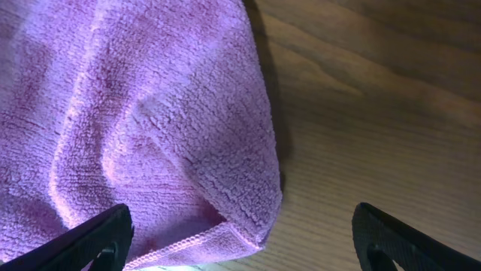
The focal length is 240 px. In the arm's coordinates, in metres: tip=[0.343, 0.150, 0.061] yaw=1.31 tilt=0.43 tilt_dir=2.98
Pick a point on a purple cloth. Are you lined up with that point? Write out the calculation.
Purple cloth: pixel (136, 125)
Spot straight below the gripper: (241, 198)
Offset right in the picture ≈ -0.067 m
Offset up in the picture ≈ 0.040 m
Picture right, in the arm's axes = (cos(yaw), sin(yaw)) = (cos(1.31), sin(1.31)) = (0.258, 0.966)
Picture up, in the arm's axes = (-sin(yaw), cos(yaw)) = (-0.966, 0.258)
Move = offset right × picture right + offset up × picture up = -0.067 × (0.258, 0.966) + 0.040 × (-0.966, 0.258) = (-0.056, -0.054) m
Target = tip + move = (0.343, 0.150) + (-0.056, -0.054) = (0.287, 0.096) m
Distance to move = √((-0.056)² + (-0.054)²) = 0.078 m
Lined up (within 0.02 m)? 0.078 ≥ 0.02, so no
